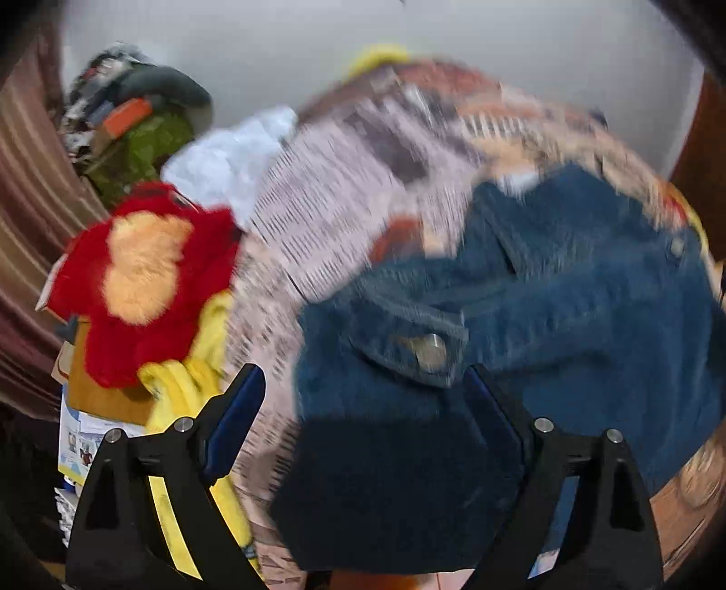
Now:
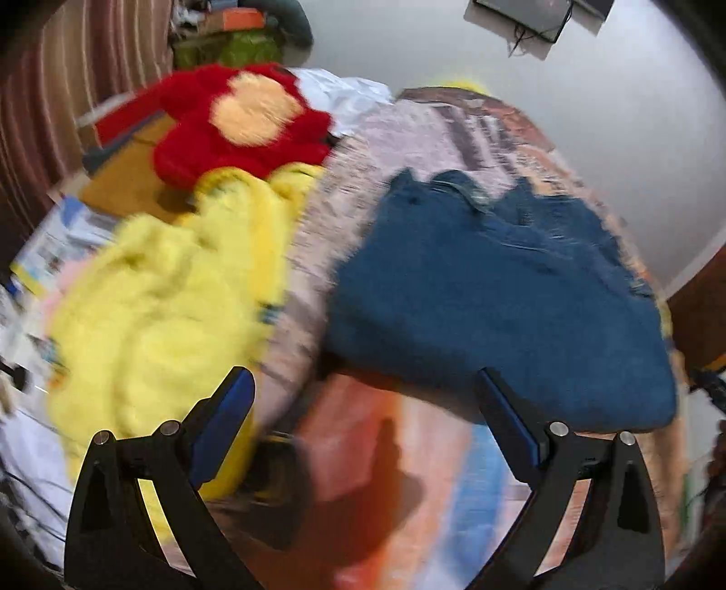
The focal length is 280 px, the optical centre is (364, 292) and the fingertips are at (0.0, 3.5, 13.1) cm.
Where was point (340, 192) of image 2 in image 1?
[257, 343]
